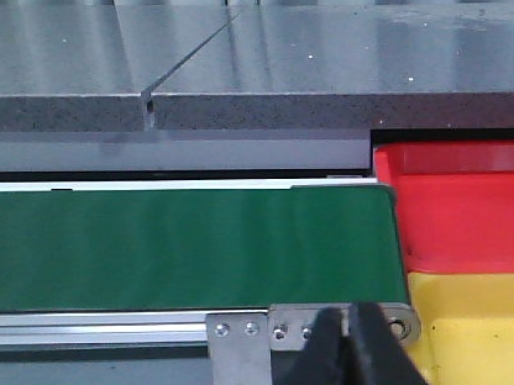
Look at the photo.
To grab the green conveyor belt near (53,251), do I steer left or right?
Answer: left
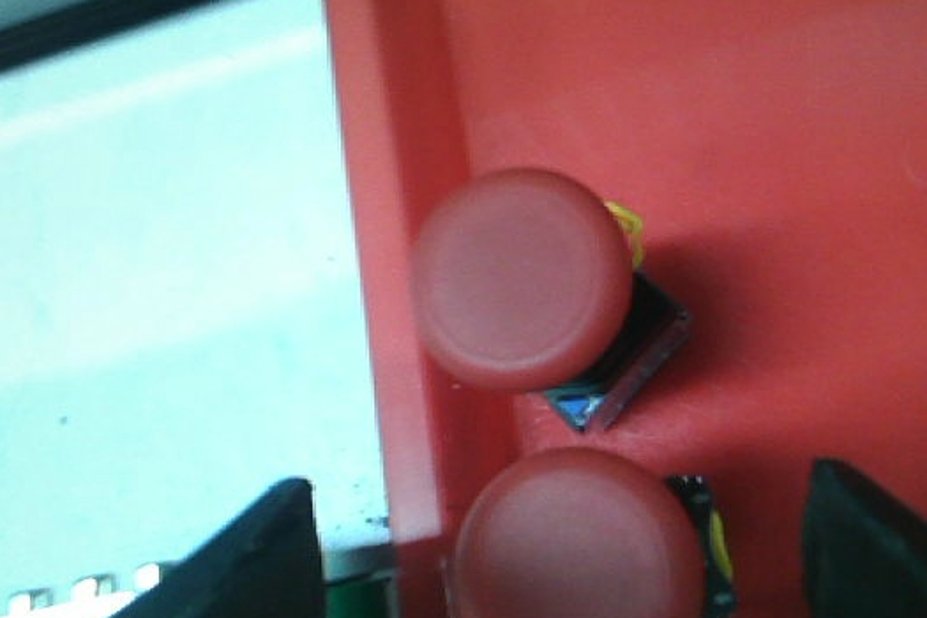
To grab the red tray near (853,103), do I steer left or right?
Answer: right
